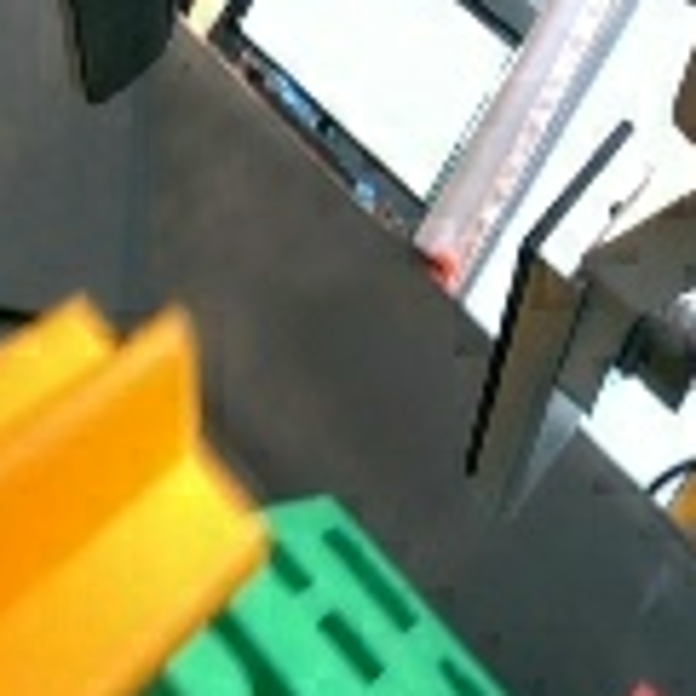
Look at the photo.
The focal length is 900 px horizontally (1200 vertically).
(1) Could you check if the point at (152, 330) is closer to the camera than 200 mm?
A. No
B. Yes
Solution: B
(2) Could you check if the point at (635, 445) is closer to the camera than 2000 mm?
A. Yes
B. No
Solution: A
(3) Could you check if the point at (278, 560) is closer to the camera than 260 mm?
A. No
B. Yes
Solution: A
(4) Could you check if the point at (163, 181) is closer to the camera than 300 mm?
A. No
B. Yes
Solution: A
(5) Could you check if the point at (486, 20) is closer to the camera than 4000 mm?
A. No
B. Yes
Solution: B
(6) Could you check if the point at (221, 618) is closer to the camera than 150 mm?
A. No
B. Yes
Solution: A
